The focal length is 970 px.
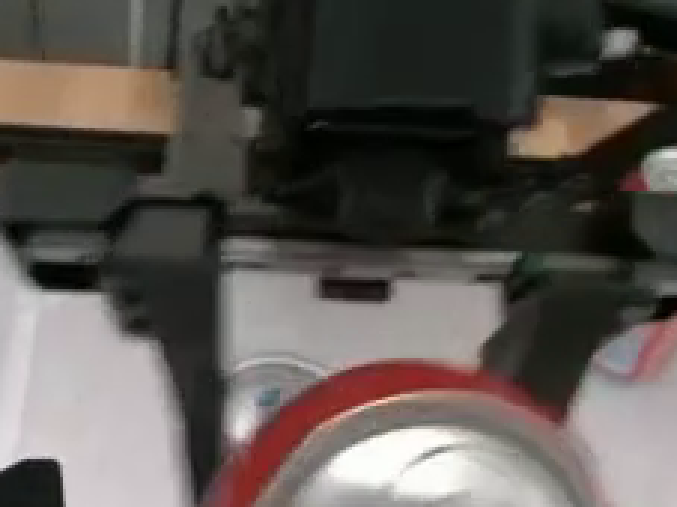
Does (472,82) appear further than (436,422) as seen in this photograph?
Yes

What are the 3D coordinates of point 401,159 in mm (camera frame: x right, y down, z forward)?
(14, -21, 226)

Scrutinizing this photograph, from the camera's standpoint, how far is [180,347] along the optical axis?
0.715ft

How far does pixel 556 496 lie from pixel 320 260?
119 millimetres

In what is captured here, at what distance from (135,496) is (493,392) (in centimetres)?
35.9

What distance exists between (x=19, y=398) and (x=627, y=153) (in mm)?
377

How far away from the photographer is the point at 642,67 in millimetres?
847

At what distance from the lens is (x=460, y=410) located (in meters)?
0.13

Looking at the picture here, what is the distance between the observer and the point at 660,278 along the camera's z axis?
23.5 cm

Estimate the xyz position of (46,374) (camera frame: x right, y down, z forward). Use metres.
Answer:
(-0.157, 0.065, 0.506)

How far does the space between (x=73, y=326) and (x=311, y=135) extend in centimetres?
35.5

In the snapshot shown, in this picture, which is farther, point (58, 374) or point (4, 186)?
point (58, 374)

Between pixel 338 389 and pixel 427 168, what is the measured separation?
0.10 meters

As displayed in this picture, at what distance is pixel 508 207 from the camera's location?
0.25m

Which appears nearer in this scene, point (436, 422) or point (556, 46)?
point (436, 422)

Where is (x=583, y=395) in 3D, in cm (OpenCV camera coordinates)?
(13.7, 8.1, 54.8)

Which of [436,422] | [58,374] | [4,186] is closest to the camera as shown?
[436,422]

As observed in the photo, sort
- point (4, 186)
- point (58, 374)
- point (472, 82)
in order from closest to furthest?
1. point (472, 82)
2. point (4, 186)
3. point (58, 374)

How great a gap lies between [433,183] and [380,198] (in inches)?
0.55

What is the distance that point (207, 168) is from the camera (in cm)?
62.2

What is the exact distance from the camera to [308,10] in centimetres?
19.7

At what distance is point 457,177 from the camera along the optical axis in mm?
236

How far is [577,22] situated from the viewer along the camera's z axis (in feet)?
0.64
